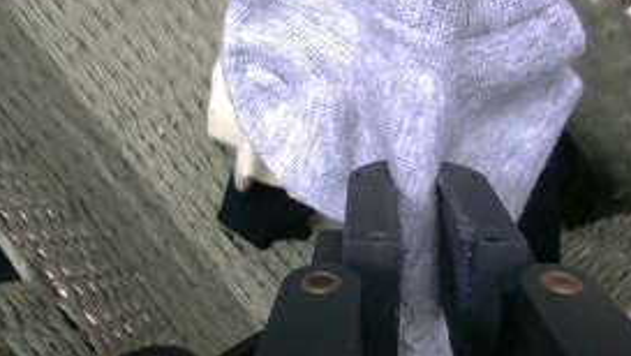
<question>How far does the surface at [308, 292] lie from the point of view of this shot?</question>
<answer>roughly 7 cm</answer>
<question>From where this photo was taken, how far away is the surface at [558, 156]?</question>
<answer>roughly 23 cm</answer>
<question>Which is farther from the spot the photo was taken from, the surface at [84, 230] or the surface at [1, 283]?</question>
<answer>the surface at [84, 230]</answer>
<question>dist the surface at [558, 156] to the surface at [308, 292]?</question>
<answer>roughly 20 cm</answer>
